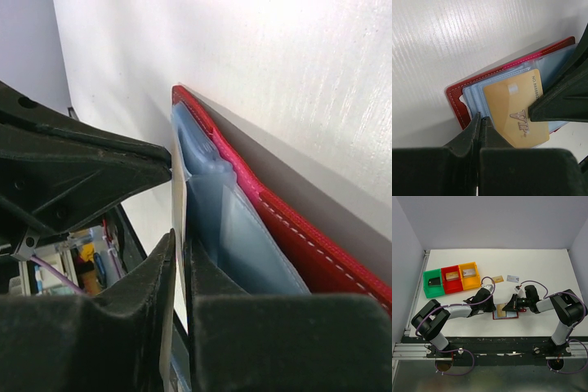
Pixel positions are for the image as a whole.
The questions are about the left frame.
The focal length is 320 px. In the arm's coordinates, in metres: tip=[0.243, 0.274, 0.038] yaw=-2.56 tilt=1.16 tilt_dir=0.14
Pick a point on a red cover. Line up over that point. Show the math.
Red cover: pixel (301, 240)
Going straight down, the gripper lands at: (227, 227)
Error right in the picture ≈ 0.059 m
Error up in the picture ≈ 0.031 m, ignoring height (the point only appears below the landing spot because of the viewpoint)
Picture right, in the arm's axes = (cos(yaw), sin(yaw)) = (cos(-2.56), sin(-2.56)) = (-0.836, -0.549)
Picture up, in the arm's axes = (-sin(yaw), cos(yaw)) = (0.549, -0.836)
Move = error right × picture right + error up × picture up = 0.059 × (-0.836, -0.549) + 0.031 × (0.549, -0.836) = (-0.032, -0.058) m
New position = tip + move = (0.243, 0.274) + (-0.032, -0.058) = (0.211, 0.216) m
Distance to move = √((-0.032)² + (-0.058)²) = 0.066 m
Lined up already (within 0.02 m)? 0.066 ≥ 0.02, so no
